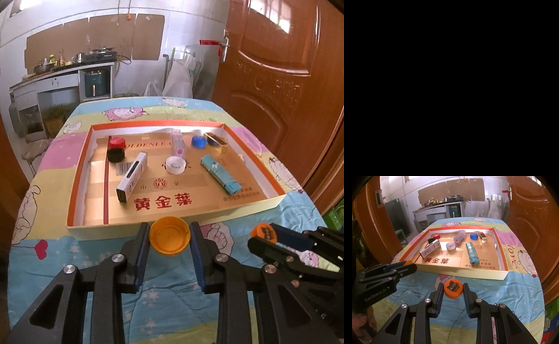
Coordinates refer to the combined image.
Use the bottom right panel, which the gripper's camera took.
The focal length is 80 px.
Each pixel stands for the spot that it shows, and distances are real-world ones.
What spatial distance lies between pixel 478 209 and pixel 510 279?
6.547 feet

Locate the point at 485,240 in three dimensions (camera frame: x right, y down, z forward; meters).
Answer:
(0.106, -0.080, 0.242)

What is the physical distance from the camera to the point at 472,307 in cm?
7.2

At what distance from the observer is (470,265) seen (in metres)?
0.199

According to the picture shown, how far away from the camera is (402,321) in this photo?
1.68 inches

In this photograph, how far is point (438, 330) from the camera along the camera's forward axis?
106 mm

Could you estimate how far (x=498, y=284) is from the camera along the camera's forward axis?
0.150 m

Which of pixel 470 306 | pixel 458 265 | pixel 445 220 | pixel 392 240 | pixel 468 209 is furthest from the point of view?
pixel 468 209

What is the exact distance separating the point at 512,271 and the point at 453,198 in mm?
1619

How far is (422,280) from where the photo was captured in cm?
18.8

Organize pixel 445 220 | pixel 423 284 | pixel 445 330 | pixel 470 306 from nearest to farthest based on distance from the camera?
1. pixel 470 306
2. pixel 445 330
3. pixel 423 284
4. pixel 445 220

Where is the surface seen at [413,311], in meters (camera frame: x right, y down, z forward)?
(-0.041, 0.047, 0.063)

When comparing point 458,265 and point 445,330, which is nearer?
point 445,330

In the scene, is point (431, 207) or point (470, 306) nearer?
point (470, 306)

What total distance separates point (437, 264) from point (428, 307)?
0.504 ft

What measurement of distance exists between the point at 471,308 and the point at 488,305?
17 millimetres

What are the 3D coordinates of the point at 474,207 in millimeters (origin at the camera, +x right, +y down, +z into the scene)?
(498, -1374, 1523)

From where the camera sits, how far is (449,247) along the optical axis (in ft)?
0.787

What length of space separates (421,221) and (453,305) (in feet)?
6.867

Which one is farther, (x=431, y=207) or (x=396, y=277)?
(x=431, y=207)

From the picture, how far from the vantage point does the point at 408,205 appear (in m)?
1.765

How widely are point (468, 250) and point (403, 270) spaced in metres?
0.172

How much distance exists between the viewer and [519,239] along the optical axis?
1.780 feet
